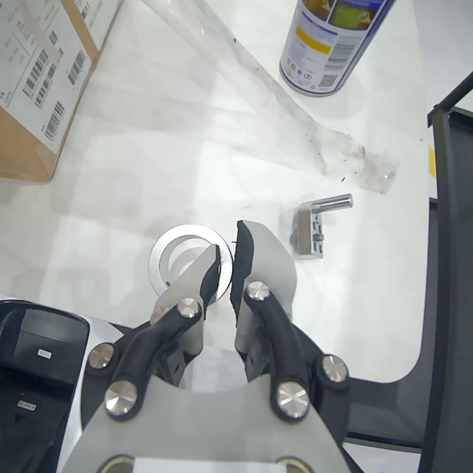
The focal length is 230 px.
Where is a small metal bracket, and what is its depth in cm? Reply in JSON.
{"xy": [314, 226], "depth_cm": 16.2}
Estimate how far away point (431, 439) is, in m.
0.303
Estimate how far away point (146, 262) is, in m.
0.176
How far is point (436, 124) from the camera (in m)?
0.421
